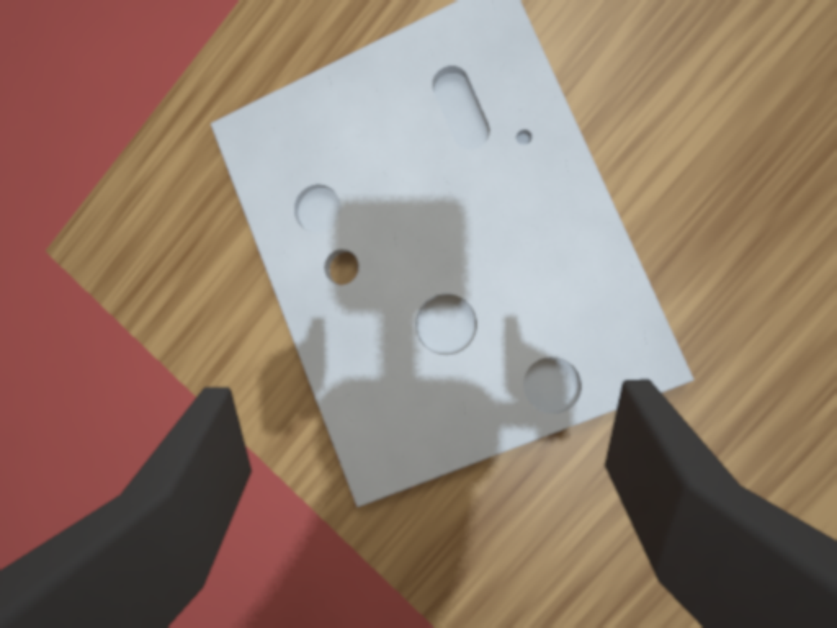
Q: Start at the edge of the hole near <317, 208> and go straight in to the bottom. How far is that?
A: 0.2 inches
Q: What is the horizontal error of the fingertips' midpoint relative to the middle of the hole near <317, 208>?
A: 3.9 inches
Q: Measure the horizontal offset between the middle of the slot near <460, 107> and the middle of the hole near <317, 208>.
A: 3.0 inches
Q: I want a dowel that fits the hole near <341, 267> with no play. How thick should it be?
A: 0.6 inches
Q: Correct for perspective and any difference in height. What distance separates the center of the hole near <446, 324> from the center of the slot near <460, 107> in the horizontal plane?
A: 3.7 inches
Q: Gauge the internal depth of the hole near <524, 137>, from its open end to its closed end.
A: 0.2 inches
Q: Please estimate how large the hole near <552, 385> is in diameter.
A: 0.9 inches
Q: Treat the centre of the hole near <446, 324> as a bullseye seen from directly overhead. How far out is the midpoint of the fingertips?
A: 0.9 inches
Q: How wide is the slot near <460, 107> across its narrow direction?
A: 0.6 inches
